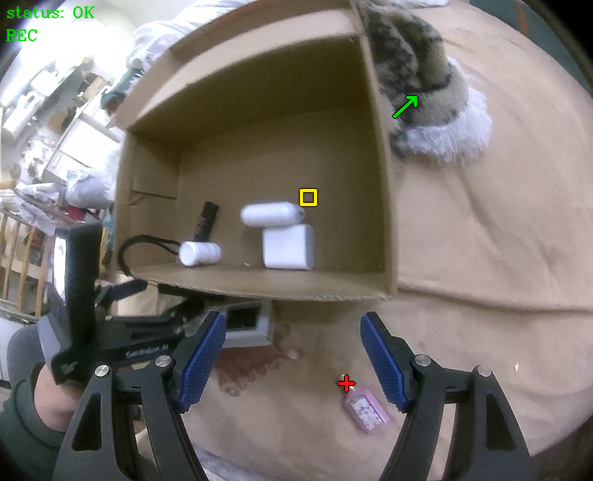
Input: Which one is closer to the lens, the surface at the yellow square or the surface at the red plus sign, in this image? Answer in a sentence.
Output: Looking at the surface at the yellow square and the surface at the red plus sign, the camera sits closer to the surface at the red plus sign.
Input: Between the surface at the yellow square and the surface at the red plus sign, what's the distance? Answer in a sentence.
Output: The straight-line distance between the surface at the yellow square and the surface at the red plus sign is 0.180 m.
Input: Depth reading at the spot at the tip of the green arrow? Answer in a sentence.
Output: The distance between the lens and the spot at the tip of the green arrow is 0.183 m.
